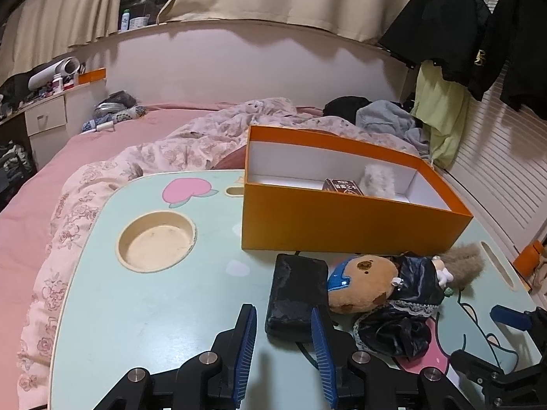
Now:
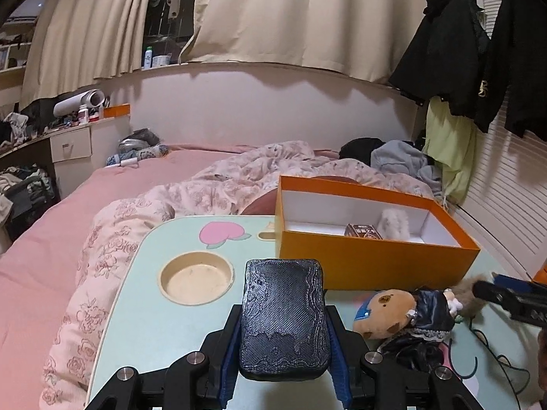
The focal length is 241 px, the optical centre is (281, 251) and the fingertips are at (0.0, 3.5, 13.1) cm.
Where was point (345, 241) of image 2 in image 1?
[322, 196]
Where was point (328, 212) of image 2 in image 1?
[305, 166]
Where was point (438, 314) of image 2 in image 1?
[425, 285]
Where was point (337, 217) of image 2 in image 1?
[315, 172]
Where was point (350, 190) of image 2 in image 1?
[329, 143]
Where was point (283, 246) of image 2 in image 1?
[247, 199]
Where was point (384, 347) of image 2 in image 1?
[363, 321]
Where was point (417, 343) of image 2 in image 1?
[401, 317]
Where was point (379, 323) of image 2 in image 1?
[362, 294]
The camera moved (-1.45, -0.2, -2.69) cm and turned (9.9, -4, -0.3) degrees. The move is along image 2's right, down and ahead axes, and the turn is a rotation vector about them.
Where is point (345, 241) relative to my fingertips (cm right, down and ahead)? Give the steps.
Same point in image 1: (322, 196)
Lens distortion: small
With the camera's turn undone = (322, 196) rotated by (-9.9, 4, 0.3) degrees = (339, 238)
Shift in x = 339 - 345 = -6 px, too small to triangulate
Estimated depth ~ 19.6 cm
Right of the camera = (x - centre x) * depth / focal length = (345 - 281) * 19.6 / 241 = 5.2 cm
Down from the camera = (y - centre y) * depth / focal length = (241 - 251) * 19.6 / 241 = -0.8 cm
From the fingertips = (right, down, depth) - fingertips = (5.2, -0.8, 19.6) - (0.0, 3.5, 13.1) = (5.2, -4.3, 6.5) cm
Is that point where the fingertips would close? no
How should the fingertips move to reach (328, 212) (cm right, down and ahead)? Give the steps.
Same point in image 1: (305, 166)
Lens distortion: small
With the camera's turn undone = (305, 166) rotated by (-9.9, 4, 0.3) degrees = (321, 210)
Shift in x = 321 - 328 = -7 px, too small to triangulate
Estimated depth ~ 31.9 cm
Right of the camera ~ 6.5 cm
Down from the camera ~ -5.3 cm
From the fingertips = (right, down, depth) - fingertips = (6.5, -5.3, 31.9) - (0.0, 3.5, 13.1) = (6.5, -8.8, 18.8) cm
Is that point where the fingertips would close? no
